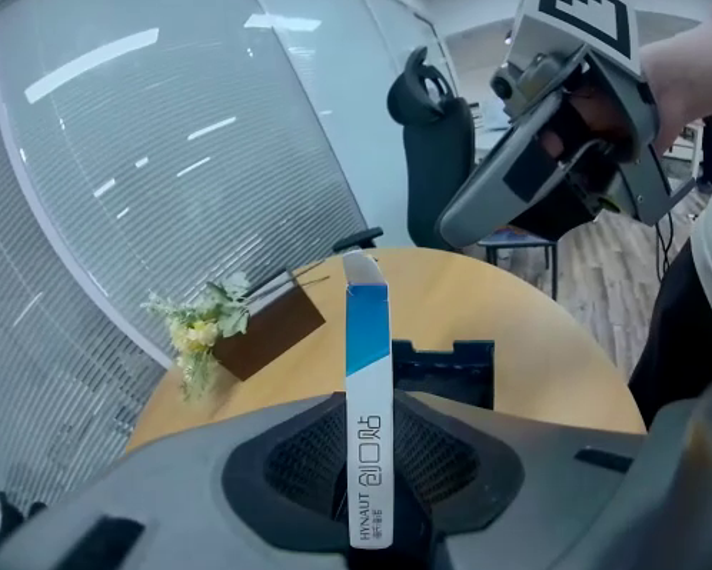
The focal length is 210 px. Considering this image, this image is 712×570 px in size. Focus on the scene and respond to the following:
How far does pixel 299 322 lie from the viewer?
376 mm

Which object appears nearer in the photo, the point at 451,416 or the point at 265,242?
the point at 451,416

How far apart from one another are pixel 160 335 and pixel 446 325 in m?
0.803

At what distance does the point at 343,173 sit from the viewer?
1.033 m

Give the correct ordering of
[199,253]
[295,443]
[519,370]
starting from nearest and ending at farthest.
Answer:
[295,443]
[519,370]
[199,253]

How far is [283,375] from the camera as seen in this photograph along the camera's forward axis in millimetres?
342

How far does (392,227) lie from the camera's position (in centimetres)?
137.0

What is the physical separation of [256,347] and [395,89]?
0.739m

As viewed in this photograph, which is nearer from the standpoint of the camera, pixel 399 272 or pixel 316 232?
pixel 399 272

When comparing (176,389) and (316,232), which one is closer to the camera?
(176,389)

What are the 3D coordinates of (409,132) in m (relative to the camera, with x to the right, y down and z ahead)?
(0.178, -0.515, 0.624)

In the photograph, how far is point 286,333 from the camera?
14.69 inches

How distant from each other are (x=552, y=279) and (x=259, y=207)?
130.2 cm

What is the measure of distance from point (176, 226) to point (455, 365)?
817mm

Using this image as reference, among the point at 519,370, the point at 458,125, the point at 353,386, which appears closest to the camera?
the point at 353,386

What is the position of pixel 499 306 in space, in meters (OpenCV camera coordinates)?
(0.199, 0.030, 0.266)

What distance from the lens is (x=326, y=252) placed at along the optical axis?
1015 mm

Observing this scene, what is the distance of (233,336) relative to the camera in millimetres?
328

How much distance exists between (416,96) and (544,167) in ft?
1.371

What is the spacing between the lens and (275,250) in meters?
0.831

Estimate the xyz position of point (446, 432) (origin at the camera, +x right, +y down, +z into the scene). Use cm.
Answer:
(3.1, 5.0, 6.2)

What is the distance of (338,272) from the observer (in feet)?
1.761

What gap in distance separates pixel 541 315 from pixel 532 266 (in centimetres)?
122.2
